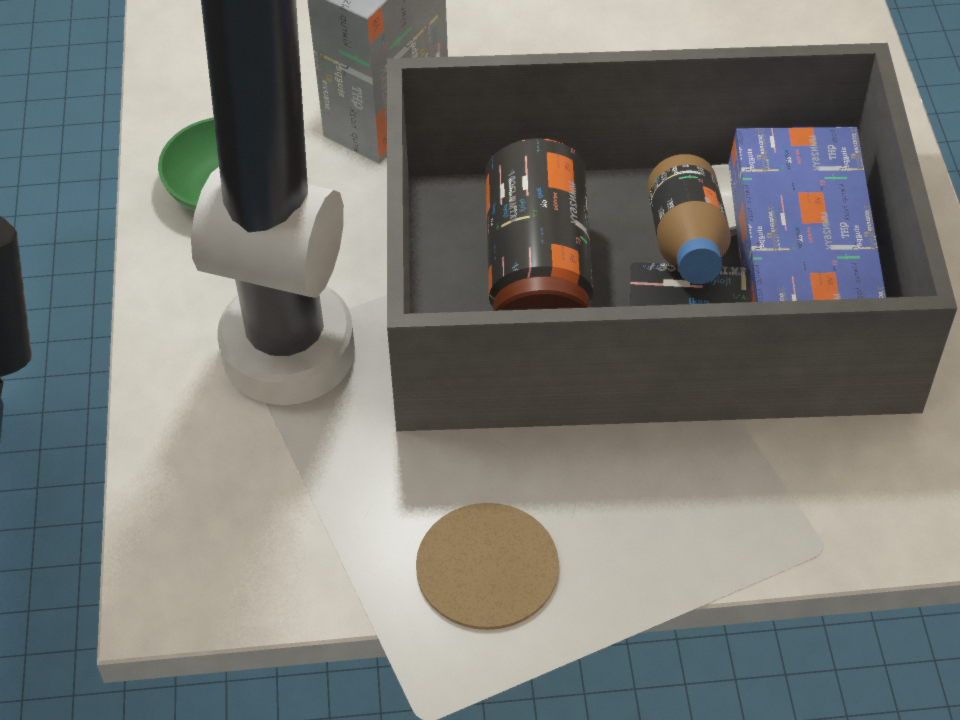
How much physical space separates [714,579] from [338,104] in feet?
1.620

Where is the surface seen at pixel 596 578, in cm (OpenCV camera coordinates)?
(7.9, 14.7, 115.2)

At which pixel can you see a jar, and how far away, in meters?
[538,227], 1.214 meters

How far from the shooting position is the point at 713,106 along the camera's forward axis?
1.327m

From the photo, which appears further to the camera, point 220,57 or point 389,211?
point 389,211

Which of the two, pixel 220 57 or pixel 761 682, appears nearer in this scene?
pixel 220 57

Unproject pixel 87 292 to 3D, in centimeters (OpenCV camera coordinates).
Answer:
(-49.7, -8.6, 216.3)

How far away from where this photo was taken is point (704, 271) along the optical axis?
46.80 inches

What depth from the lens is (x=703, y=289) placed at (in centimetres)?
122.2

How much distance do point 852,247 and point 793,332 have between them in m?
0.109

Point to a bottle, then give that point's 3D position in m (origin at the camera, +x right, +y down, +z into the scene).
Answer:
(689,216), at (0.147, -0.101, 1.196)

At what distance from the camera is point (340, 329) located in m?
1.241

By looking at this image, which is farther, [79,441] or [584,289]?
[79,441]

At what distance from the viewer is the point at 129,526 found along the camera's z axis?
3.880ft

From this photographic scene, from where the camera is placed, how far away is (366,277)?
1.317 metres

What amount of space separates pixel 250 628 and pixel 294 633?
0.030 metres

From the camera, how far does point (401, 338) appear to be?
1.143 meters

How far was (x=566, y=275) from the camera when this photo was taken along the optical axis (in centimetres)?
120.2

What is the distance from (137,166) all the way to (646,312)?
19.00 inches
